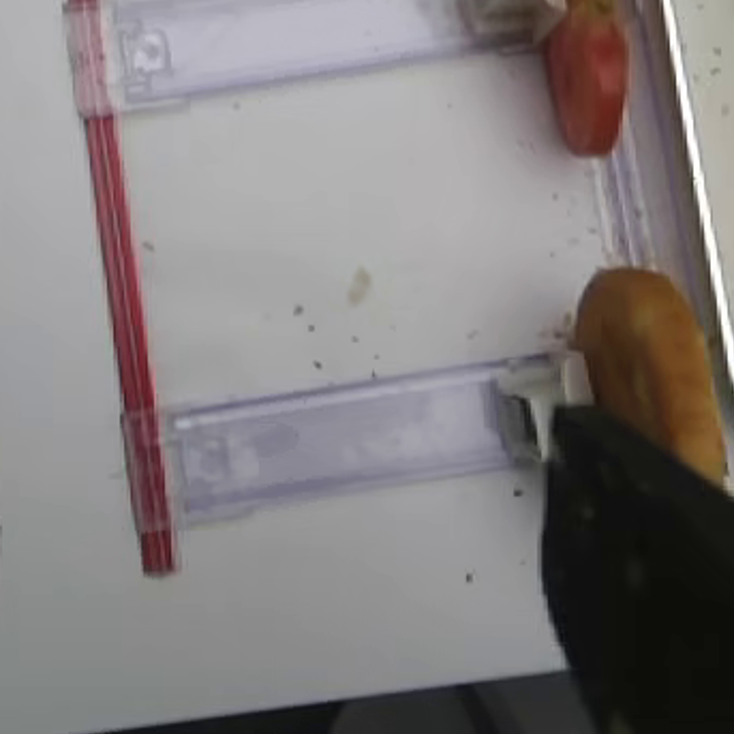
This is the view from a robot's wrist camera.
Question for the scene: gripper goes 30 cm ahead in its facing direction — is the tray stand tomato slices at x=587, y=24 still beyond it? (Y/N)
N
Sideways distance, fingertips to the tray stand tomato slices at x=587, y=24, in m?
0.094 m right, approximately.
